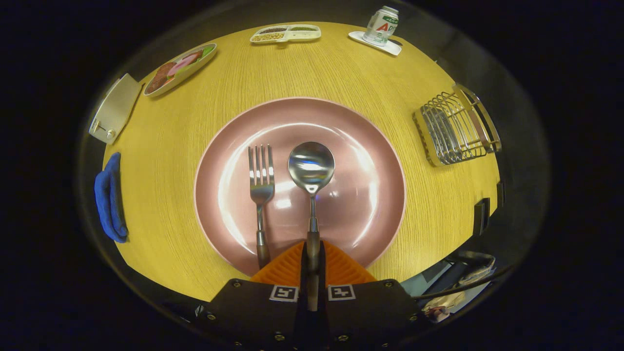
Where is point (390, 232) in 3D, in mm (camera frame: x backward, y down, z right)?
(-139, 58, 75)

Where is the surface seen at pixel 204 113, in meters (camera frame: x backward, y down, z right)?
(-0.158, -0.106, -0.150)

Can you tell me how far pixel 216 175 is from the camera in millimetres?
135

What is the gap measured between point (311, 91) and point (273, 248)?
0.715 feet

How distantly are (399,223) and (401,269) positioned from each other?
3.64 inches

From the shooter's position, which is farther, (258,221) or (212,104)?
(212,104)

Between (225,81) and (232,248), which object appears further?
(225,81)

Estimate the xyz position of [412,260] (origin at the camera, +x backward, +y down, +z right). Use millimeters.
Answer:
(-160, 120, 130)

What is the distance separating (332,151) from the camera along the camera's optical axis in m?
0.159

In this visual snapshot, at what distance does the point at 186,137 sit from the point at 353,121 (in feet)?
0.678

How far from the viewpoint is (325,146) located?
0.148m

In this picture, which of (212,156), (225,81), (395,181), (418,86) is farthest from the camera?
(418,86)

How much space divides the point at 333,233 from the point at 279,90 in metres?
0.206

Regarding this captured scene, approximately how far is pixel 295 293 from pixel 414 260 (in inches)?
7.26

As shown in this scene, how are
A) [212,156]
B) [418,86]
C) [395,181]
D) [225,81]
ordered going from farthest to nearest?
[418,86] > [225,81] > [395,181] > [212,156]

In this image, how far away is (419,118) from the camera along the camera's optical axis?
17.6cm

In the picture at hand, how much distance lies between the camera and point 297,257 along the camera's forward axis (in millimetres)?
109

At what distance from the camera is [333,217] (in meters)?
0.153

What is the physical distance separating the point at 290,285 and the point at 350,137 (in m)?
0.156

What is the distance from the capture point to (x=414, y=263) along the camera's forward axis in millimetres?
160

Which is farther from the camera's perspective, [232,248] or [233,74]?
[233,74]

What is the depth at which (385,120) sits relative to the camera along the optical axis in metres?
0.184

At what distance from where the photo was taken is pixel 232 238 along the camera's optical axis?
0.134m
